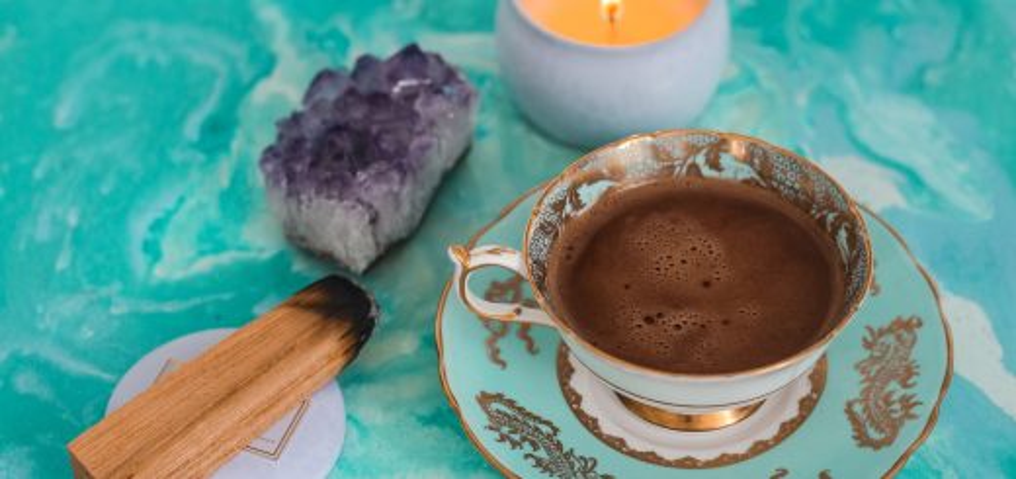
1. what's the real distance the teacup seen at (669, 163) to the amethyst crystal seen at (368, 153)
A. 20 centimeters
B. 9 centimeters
B
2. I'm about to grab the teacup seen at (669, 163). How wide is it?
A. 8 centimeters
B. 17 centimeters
A
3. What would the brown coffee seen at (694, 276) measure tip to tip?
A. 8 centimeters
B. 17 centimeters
A
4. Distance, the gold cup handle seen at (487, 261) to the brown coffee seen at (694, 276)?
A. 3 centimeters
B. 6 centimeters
B
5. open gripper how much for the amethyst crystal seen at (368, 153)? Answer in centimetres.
5 centimeters
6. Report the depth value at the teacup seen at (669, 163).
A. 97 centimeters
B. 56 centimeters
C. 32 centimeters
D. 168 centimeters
B
